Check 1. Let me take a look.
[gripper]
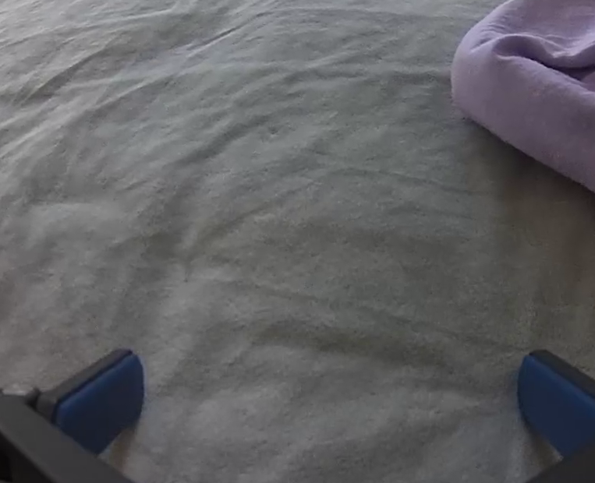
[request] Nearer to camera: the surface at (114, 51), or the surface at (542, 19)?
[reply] The surface at (542, 19)
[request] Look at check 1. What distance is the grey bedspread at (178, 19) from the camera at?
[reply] 285 millimetres
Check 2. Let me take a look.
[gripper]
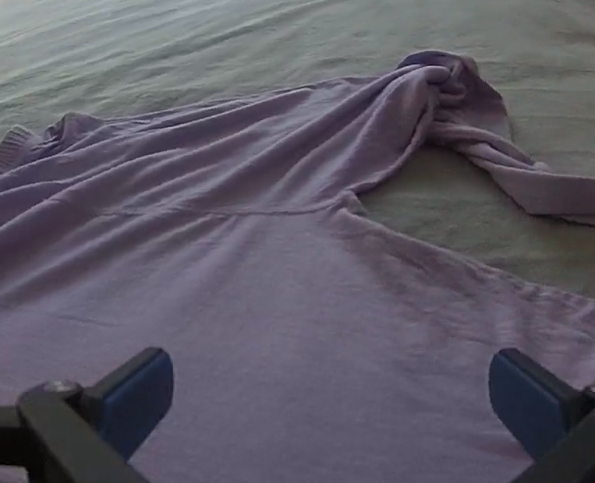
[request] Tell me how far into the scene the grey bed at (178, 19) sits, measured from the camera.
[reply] 646 millimetres
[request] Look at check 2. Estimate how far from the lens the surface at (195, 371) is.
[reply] 213 millimetres
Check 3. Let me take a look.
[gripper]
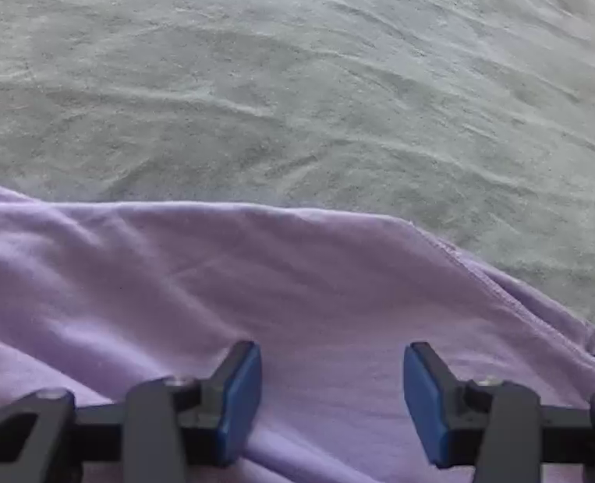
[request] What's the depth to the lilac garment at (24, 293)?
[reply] 127 millimetres
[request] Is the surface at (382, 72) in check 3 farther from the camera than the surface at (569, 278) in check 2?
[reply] Yes
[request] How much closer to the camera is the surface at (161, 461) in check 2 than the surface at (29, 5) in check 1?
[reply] 155 millimetres
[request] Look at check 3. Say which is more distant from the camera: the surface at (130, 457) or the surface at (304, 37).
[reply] The surface at (304, 37)
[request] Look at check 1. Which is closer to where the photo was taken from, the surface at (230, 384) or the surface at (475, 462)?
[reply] The surface at (475, 462)
